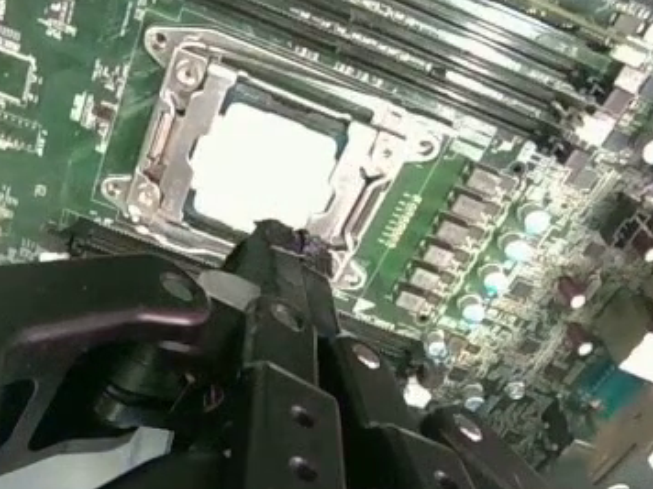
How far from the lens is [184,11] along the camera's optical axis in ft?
0.752

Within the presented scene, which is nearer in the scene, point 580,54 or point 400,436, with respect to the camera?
point 400,436

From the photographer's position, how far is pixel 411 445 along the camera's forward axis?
0.321ft

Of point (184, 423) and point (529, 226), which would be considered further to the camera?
point (529, 226)

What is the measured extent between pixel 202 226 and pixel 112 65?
0.204ft

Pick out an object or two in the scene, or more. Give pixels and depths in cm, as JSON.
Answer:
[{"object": "green motherboard", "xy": [13, 76], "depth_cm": 23.7}, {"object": "silver cpu cover", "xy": [380, 173], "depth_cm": 25.3}]

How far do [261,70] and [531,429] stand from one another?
0.610 ft

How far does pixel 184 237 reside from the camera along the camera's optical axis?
0.263 meters

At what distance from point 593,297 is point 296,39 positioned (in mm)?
144

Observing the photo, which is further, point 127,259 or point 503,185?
point 503,185

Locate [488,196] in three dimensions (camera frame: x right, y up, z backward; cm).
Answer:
(5.4, 1.6, -25.8)

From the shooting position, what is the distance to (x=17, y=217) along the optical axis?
10.29 inches

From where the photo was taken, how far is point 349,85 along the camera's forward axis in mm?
240

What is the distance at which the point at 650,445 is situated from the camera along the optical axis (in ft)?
0.882

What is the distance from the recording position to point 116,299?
0.097m

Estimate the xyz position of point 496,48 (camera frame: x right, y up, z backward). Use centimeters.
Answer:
(5.1, 5.9, -23.5)

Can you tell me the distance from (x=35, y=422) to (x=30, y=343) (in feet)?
0.051

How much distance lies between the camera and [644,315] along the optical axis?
264 millimetres
